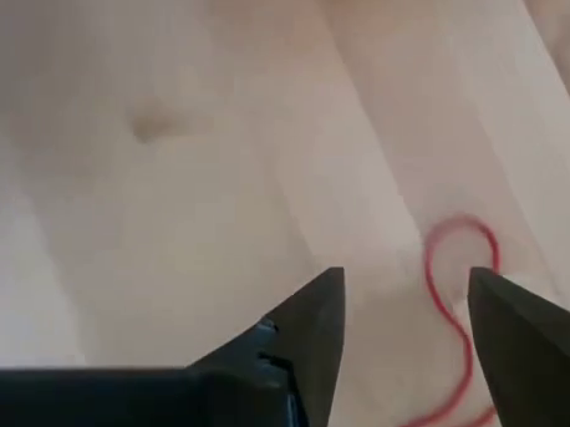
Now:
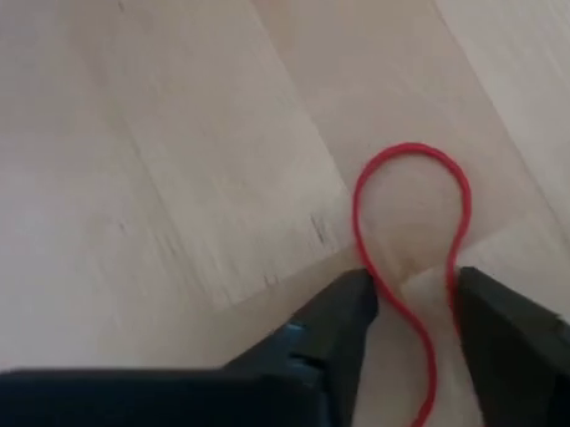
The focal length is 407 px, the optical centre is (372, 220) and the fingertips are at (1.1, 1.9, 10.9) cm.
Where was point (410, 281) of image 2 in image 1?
[459, 304]
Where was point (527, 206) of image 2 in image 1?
[530, 261]
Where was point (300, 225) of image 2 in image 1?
[393, 264]
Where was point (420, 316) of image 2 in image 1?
[463, 325]
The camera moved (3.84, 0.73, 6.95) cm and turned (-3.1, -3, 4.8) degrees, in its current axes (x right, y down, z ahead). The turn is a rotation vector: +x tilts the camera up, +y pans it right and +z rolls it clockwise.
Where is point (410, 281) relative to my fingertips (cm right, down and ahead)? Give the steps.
Match in image 1: (459, 304)
Lens distortion: small
With the camera's turn undone = (459, 304) rotated by (3.1, 3, -4.8) degrees = (486, 274)
Shift in x = 486 - 410 = 76 px
Pixels from centre = 486 - 372 = 114 px
Depth = (focal length * move right - pixels from centre * move ahead) / shift = (407 * 3.84 - 114 * 6.95) / 76 = (1562.88 - 792.3) / 76 = 770.58 / 76 = 10.1 cm
Right of the camera = (x - centre x) * depth / focal length = (410 - 372) * 10.1 / 407 = 0.9 cm
Down from the camera = (y - centre y) * depth / focal length = (281 - 220) * 10.1 / 407 = 1.5 cm
Offset = (right, down, depth) - fingertips = (0.9, 1.5, 10.1) - (1.1, 1.9, 10.9) = (-0.2, -0.4, -0.8) cm
If I closed now, would that point be between the fingertips? yes
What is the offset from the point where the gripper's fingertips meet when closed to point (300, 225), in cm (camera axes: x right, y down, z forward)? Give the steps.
Match in image 1: (393, 264)
Lens distortion: small
With the camera's turn undone = (393, 264) rotated by (3.1, 3, -4.8) degrees = (417, 239)
Shift in x = 417 - 300 = 117 px
Pixels from centre = 417 - 372 = 45 px
Depth = (focal length * move right - pixels from centre * move ahead) / shift = (407 * 3.84 - 45 * 6.95) / 117 = (1562.88 - 312.75) / 117 = 1250.13 / 117 = 10.7 cm
Right of the camera = (x - centre x) * depth / focal length = (300 - 372) * 10.7 / 407 = -1.9 cm
Down from the camera = (y - centre y) * depth / focal length = (225 - 220) * 10.7 / 407 = 0.1 cm
Offset = (right, down, depth) - fingertips = (-1.9, 0.1, 10.7) - (1.1, 1.9, 10.9) = (-3.0, -1.8, -0.2) cm
If I closed now, would that point be between the fingertips? maybe
